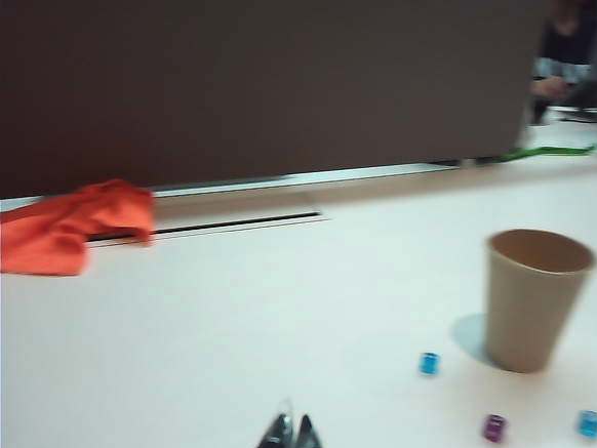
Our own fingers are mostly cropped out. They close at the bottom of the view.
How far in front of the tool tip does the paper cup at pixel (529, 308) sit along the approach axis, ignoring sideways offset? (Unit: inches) About 7.9 inches
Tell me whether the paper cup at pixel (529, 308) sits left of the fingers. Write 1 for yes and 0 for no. 0
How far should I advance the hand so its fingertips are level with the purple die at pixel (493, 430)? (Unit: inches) About 5.5 inches
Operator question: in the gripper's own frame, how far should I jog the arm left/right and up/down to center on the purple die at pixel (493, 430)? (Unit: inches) Right: 4.2 inches / down: 6.5 inches
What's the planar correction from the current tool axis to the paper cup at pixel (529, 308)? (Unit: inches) Right: 5.6 inches / down: 4.6 inches
